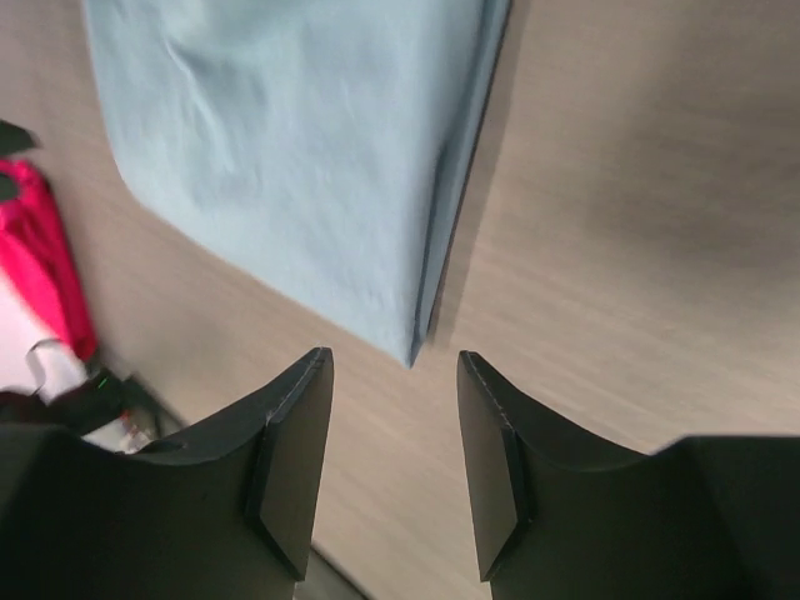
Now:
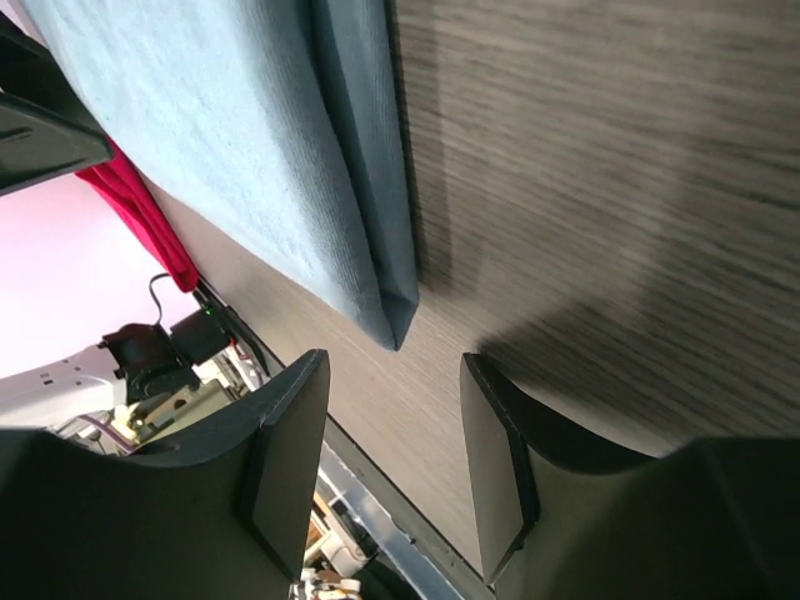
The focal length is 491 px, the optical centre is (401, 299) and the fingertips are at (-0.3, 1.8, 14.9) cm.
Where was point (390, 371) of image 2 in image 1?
[364, 403]
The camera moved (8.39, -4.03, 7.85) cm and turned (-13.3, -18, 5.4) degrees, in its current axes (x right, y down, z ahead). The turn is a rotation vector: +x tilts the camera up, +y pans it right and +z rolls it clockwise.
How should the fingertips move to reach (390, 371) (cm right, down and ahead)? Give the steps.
Match in image 1: (364, 403)
Lens distortion: small
Corrected for the turn = (364, 403) rotated by (13.3, 18, -5.4) degrees = (525, 284)
Disparity in x = 525 - 390 = 135 px
Pixels from centre = 525 - 401 = 124 px
Depth = (focal length * move right - pixels from centre * move ahead) / disparity = (491 * 8.39 - 124 * 7.85) / 135 = (4119.49 - 973.4) / 135 = 3146.09 / 135 = 23.3 cm
Right of the camera = (x - centre x) * depth / focal length = (390 - 401) * 23.3 / 491 = -0.5 cm
Down from the camera = (y - centre y) * depth / focal length = (371 - 299) * 23.3 / 491 = 3.4 cm
From the fingertips = (right, down, depth) - fingertips = (-0.5, 3.4, 23.3) - (-0.3, 1.8, 14.9) = (-0.2, 1.6, 8.4) cm
Would closing now pinch that exact spot? no
